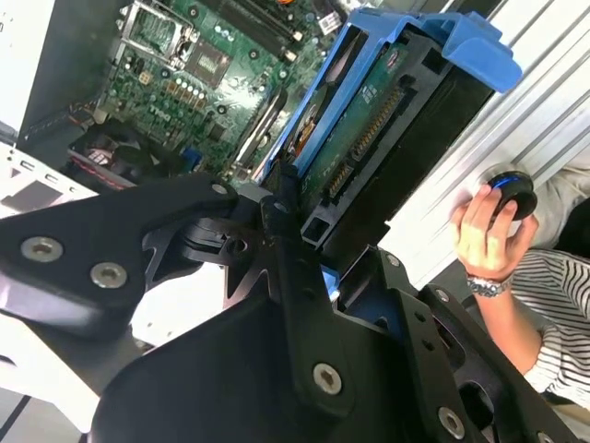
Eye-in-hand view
quick q: the spot at pixel (75, 105) farther from cam than the spot at pixel (161, 357)? yep
So how far away from us is the spot at pixel (349, 422) in this picture? Reply in plain English. Roughly 6.3 centimetres from the viewpoint.
Tell me the distance from the viewpoint to the spot at pixel (79, 141). Reply in plain English. Roughly 34.1 centimetres.
distance camera the spot at pixel (480, 347)
Reply in plain English. The spot at pixel (480, 347) sits about 9.8 centimetres away.
Give me the range from the camera to the spot at pixel (105, 241). Reply in plain English. Looks like 7.3 centimetres.
Give the depth of the spot at pixel (392, 295) relative to the camera. Reply in plain English. It's roughly 10.2 centimetres from the lens.
